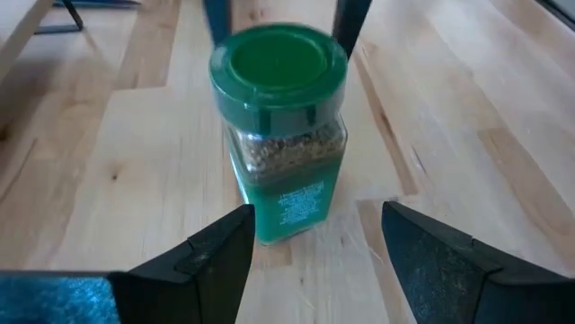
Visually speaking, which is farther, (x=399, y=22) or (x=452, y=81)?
(x=399, y=22)

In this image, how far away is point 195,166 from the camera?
199 mm

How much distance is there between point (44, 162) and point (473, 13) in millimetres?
425

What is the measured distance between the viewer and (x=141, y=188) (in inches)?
7.41

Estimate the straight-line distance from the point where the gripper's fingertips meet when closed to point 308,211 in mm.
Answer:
33

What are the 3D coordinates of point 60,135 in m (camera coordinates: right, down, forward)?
(-0.169, -0.022, 0.213)

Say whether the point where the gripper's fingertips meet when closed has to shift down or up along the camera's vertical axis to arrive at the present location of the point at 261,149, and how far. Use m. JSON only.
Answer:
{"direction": "up", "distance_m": 0.024}

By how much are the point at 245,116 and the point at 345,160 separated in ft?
0.416

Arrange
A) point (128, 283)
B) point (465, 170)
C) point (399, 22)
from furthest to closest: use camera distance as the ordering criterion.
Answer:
1. point (399, 22)
2. point (465, 170)
3. point (128, 283)

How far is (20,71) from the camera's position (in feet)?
0.834

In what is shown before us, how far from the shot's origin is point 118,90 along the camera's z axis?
0.242 metres

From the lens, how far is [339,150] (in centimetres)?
11.3

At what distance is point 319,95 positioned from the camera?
8.5 centimetres

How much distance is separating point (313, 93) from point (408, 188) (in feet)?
0.432

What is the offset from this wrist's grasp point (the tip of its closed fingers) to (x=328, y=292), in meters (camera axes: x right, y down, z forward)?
(0.011, 0.048, 0.044)

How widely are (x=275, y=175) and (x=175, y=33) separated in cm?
25.3

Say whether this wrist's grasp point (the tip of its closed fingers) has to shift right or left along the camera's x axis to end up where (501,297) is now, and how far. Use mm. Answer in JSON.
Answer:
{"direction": "right", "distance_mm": 29}

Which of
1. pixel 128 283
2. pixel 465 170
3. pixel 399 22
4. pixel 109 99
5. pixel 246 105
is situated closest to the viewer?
pixel 128 283

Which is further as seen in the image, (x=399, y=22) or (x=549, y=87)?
(x=399, y=22)

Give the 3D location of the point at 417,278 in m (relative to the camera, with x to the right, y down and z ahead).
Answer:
(0.036, 0.032, 0.081)

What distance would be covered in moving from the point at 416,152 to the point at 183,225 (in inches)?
6.44

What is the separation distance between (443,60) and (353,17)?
7.23 inches

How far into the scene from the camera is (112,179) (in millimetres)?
192

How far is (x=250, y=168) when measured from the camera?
106mm

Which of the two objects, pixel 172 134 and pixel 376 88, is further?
pixel 376 88

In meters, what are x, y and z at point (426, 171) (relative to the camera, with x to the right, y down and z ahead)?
(0.093, 0.005, 0.198)

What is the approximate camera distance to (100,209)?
0.179 m
